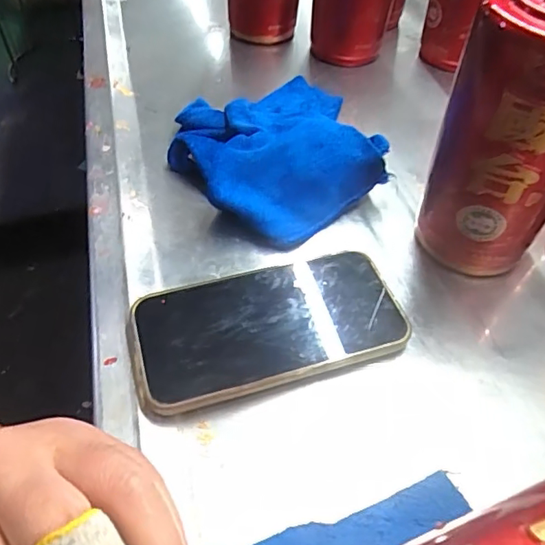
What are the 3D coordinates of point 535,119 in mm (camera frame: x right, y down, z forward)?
(131, -76, 261)

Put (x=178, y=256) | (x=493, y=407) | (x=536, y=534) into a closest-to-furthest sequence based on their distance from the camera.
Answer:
1. (x=536, y=534)
2. (x=493, y=407)
3. (x=178, y=256)

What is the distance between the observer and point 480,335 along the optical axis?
1.113 feet

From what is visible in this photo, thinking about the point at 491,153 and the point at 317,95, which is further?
the point at 317,95

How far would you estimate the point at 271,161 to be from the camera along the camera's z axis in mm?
378

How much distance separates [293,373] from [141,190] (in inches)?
7.59

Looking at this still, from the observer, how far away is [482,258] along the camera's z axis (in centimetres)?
34.8

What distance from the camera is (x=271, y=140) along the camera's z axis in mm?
383

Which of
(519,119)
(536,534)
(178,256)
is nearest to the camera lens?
(536,534)

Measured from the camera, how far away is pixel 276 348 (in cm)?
31.4

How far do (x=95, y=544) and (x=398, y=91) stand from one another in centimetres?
48.9

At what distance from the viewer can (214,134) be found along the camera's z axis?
41.7 centimetres

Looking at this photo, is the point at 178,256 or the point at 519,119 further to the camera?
the point at 178,256

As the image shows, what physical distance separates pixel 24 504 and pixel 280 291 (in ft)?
0.681

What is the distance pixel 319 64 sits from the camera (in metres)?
0.546

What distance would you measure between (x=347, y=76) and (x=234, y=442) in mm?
394

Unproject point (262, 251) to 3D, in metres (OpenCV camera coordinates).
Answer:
(-0.007, -0.015, 0.373)

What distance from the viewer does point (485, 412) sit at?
12.68 inches

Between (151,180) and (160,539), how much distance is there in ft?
0.982

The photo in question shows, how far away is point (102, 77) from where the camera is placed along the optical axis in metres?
0.489

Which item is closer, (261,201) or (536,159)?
(536,159)

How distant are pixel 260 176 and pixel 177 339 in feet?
0.441

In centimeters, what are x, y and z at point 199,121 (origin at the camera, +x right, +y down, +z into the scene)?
(-6.0, -12.4, 42.5)
